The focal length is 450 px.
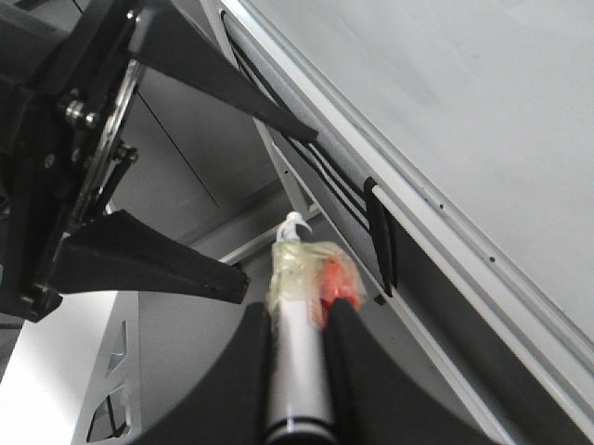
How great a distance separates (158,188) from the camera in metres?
1.190

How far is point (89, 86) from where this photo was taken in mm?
161

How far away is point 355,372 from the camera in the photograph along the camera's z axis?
0.080m

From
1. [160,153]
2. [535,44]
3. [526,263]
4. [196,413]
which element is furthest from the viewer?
[160,153]

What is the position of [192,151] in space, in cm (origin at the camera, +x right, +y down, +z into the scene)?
(-27.0, -15.3, 113.7)

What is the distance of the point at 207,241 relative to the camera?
1.427 m

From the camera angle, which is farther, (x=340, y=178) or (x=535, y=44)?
(x=340, y=178)

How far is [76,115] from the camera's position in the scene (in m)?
0.159

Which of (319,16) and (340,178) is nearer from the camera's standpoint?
(319,16)

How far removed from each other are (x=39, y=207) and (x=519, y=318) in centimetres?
27.6

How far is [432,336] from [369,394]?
23.97 inches

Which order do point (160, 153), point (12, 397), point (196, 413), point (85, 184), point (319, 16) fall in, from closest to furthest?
point (196, 413)
point (85, 184)
point (319, 16)
point (12, 397)
point (160, 153)

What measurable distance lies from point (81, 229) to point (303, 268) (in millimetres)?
100

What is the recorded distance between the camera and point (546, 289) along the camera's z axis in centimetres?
24.4

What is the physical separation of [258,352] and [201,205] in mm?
1256

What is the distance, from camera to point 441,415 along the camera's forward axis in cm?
6.6

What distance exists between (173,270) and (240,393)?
114 millimetres

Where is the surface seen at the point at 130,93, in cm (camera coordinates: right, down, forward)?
(-6.5, -4.6, 17.4)

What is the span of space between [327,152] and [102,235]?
37.8 cm

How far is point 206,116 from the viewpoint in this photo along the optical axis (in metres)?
1.069

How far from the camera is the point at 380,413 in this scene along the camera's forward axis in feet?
0.219

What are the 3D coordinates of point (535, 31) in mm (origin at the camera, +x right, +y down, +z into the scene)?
(80, -62, 157)
